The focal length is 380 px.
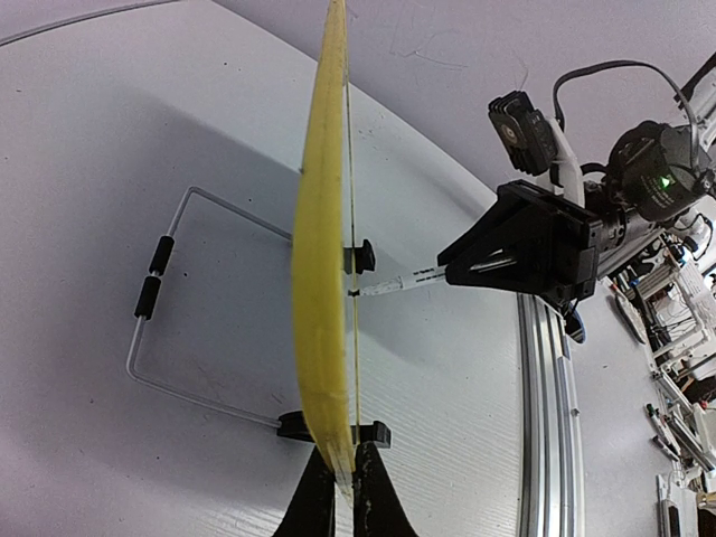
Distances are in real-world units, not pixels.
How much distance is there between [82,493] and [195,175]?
256 millimetres

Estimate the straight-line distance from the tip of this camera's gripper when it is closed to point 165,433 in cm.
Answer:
14.1

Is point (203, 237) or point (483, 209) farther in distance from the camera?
point (483, 209)

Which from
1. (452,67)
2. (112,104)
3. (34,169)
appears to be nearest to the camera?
(34,169)

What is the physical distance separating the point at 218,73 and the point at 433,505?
50.8 centimetres

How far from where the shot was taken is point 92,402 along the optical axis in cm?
16.7

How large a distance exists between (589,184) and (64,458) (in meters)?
0.387

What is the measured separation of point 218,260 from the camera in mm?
269

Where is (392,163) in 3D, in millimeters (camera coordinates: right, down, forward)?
(59, -133, 506)

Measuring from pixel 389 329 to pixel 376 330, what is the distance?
0.050 feet

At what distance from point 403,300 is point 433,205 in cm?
19.5

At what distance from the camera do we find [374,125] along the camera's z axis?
55.5 centimetres

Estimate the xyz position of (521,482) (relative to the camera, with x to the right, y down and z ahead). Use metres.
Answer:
(0.163, 0.208, 0.292)

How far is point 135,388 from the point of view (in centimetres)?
18.5

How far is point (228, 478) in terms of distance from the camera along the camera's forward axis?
0.604 feet

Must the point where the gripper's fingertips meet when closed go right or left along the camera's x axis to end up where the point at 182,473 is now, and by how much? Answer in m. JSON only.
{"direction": "left", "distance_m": 0.091}

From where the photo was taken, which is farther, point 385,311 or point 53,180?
point 385,311

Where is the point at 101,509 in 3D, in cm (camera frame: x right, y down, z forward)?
(-12.5, 12.5, 13.6)

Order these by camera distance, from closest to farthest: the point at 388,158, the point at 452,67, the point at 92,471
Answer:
1. the point at 92,471
2. the point at 388,158
3. the point at 452,67

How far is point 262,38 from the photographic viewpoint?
557 millimetres

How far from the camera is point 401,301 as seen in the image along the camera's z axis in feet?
1.147

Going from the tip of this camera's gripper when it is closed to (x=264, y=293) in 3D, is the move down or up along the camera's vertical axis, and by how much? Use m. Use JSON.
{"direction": "up", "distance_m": 0.028}

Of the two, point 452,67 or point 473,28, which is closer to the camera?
point 473,28

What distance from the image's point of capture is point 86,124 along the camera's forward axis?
26.7cm

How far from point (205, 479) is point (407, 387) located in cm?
17.3

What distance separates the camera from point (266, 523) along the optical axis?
178 mm

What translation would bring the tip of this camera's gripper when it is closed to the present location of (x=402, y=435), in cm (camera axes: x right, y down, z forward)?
(3.9, 7.8, 16.8)
